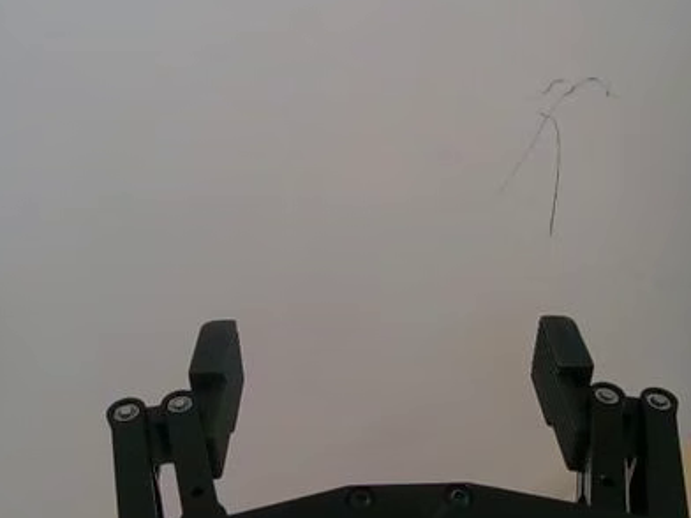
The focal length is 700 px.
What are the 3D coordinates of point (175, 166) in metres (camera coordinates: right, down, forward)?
(-0.094, -0.051, 0.392)

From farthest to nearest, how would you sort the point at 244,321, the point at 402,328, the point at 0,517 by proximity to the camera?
the point at 402,328 → the point at 244,321 → the point at 0,517

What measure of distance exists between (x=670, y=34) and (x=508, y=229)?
0.301m

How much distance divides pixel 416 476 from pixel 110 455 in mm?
262

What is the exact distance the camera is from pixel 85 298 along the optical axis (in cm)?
37.0

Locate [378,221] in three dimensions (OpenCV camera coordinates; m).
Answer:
(0.024, -0.027, 0.494)

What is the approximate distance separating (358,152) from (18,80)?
21.4 centimetres

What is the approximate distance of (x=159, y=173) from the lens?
1.268 feet

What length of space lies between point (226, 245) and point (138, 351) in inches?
3.13

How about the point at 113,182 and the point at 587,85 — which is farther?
the point at 587,85

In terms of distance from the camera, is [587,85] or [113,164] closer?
[113,164]

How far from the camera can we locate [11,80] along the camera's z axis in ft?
1.096

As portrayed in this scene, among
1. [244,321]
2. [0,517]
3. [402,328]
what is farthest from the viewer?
[402,328]

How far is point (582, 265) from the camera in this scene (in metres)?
0.662

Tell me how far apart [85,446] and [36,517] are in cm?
4.2

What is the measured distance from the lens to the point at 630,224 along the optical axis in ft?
2.311

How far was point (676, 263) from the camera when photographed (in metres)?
0.777

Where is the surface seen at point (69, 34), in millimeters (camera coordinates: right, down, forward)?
(-134, -110, 347)

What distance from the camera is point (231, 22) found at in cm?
40.0

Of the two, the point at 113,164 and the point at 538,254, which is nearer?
the point at 113,164

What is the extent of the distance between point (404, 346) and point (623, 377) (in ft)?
1.114

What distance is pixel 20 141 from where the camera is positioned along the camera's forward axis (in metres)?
0.340

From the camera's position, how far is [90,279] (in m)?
0.371
